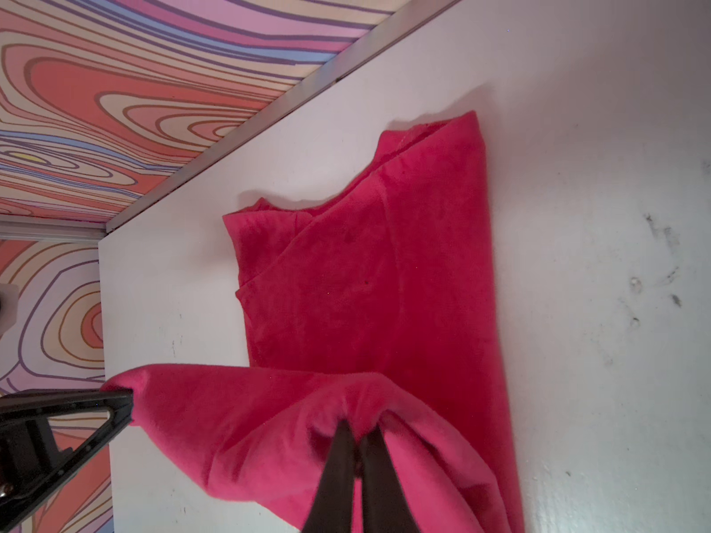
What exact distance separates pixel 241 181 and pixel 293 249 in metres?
0.11

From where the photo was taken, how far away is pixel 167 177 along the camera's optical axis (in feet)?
1.46

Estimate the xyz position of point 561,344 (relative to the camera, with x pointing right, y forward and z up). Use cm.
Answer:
(10.8, 15.7, -3.8)

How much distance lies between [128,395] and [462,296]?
24.4 cm

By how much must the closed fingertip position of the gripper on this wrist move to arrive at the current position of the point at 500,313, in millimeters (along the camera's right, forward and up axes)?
(85, 79, 24)

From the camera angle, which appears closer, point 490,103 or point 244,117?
point 490,103

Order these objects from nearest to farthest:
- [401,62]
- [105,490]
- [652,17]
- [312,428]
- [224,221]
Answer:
1. [312,428]
2. [652,17]
3. [401,62]
4. [224,221]
5. [105,490]

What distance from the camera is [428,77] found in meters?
0.20

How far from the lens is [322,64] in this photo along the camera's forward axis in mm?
269

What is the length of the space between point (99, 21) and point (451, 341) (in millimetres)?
332

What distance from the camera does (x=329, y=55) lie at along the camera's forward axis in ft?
0.85

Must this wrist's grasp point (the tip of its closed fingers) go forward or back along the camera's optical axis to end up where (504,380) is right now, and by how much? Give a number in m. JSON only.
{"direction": "forward", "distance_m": 0.078}

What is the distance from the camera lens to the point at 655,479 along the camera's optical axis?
5.41 inches

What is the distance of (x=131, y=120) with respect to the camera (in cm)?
32.4

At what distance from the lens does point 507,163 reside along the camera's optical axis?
0.17 meters

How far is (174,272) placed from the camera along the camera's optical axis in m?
0.41

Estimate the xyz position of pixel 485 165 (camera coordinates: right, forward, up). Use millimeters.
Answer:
(76, 176, 56)

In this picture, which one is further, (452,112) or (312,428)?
(452,112)

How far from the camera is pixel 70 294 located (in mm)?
591

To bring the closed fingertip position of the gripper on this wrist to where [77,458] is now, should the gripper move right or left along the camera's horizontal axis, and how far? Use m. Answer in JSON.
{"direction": "left", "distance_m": 0.187}

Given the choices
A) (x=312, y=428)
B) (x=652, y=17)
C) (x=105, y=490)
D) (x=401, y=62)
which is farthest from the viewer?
(x=105, y=490)

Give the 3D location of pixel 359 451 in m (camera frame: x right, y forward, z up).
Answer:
(0.001, 0.082, -0.047)

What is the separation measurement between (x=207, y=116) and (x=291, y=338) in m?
0.25

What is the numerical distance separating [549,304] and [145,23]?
0.33 m

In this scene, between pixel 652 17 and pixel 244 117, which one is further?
pixel 244 117

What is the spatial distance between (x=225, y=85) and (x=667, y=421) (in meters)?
0.38

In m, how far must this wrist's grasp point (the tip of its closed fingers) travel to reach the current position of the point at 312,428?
0.02
